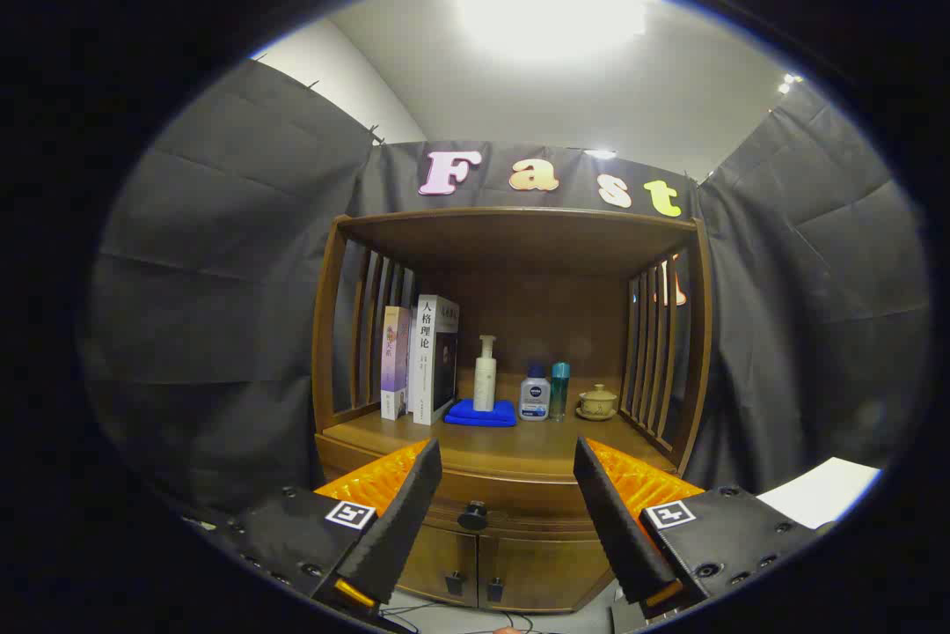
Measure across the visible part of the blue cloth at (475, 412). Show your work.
Real size ≈ 12.5 cm
Opposite edges: (448, 412), (514, 413)
Size in pixels = √((514 − 448)² + (413 − 412)²) = 66 px
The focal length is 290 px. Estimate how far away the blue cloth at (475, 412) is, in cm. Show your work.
Distance = focal length × real size ÷ size in pixels = 290 × 12.5 ÷ 66 = 54.9 cm
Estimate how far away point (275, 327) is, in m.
0.700
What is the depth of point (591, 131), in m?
2.082
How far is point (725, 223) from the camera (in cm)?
105.0
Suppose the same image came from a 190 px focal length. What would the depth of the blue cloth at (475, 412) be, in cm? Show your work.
Distance = focal length × real size ÷ size in pixels = 190 × 12.5 ÷ 66 = 36.0 cm
